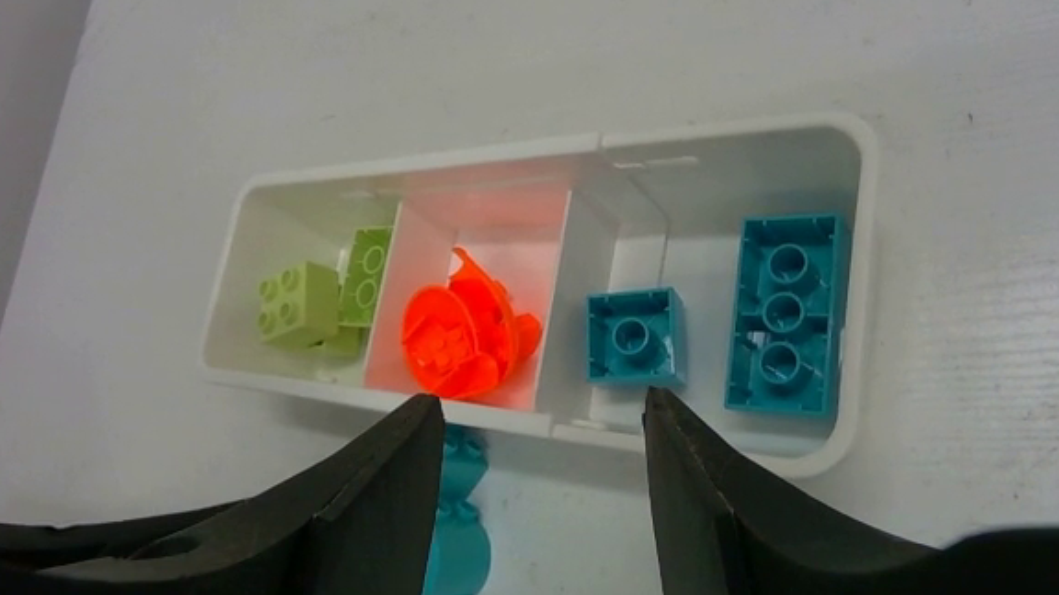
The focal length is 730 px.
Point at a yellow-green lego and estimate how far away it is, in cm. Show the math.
Pixel: (300, 298)
Endpoints: (298, 265), (298, 348)
Apparent size = 348 − 265 = 83 px
Actual size ≈ 3.8 cm
Depth = focal length × actual size ÷ apparent size = 730 × 3.8 ÷ 83 = 33.4 cm
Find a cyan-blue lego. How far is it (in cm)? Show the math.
Pixel: (795, 258)
Endpoints: (780, 411), (797, 216)
Apparent size = √((797 − 780)² + (411 − 216)²) = 196 px
Actual size ≈ 6.2 cm
Depth = focal length × actual size ÷ apparent size = 730 × 6.2 ÷ 196 = 23.1 cm
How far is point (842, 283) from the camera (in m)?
0.220
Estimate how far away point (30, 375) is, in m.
0.555
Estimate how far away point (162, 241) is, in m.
0.496
